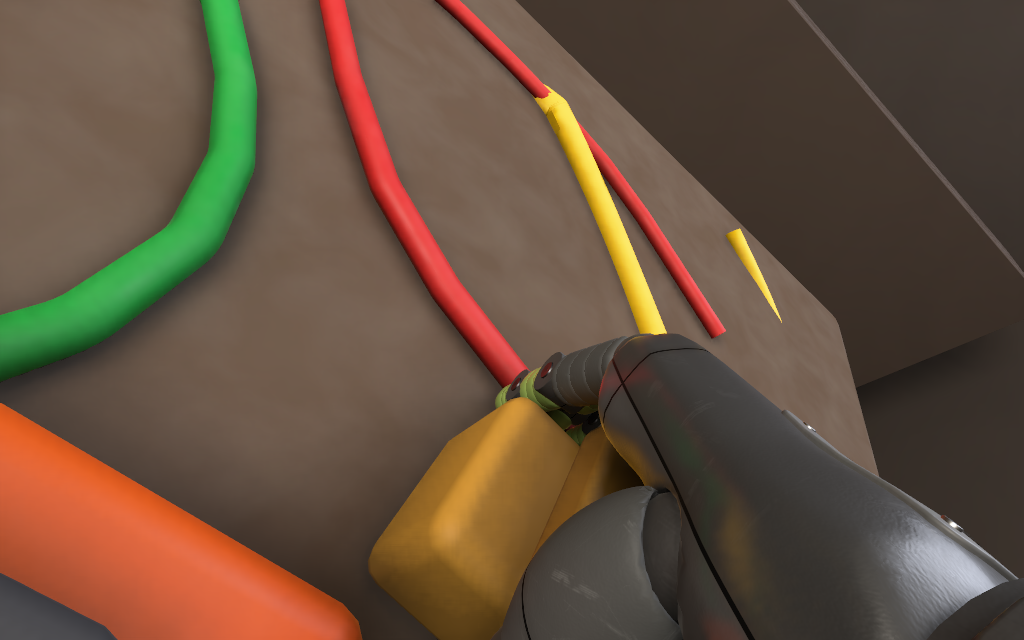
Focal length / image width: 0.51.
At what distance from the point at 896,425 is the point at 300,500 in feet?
6.65

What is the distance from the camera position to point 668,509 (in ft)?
0.30

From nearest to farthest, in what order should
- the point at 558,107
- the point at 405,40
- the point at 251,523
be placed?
the point at 251,523
the point at 405,40
the point at 558,107

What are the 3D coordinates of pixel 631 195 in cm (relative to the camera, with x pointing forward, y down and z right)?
(39.8, -9.2, 8.9)

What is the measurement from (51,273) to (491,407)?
0.15 meters

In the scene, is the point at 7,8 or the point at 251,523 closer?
the point at 251,523

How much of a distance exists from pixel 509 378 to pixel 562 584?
13.5cm

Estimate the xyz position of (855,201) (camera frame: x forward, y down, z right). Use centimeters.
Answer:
(127.1, -28.1, 81.5)

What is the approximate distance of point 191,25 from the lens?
229 millimetres

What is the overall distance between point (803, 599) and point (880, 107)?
4.659ft

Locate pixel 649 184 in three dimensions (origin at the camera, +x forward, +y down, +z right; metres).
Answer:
(0.456, -0.115, 0.117)

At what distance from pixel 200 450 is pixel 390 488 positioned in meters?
0.06

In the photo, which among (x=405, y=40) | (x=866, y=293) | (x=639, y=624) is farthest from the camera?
(x=866, y=293)

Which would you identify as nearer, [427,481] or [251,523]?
[251,523]

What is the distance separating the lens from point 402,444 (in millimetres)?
190

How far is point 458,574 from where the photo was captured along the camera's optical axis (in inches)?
5.22

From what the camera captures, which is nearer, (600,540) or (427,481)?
(600,540)

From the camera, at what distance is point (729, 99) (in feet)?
3.97

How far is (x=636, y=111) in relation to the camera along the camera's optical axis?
4.207 ft

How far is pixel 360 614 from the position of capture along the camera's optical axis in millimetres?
155

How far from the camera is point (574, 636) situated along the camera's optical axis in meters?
0.09

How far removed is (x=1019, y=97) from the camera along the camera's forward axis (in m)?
1.32

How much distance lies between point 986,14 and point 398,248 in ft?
5.47
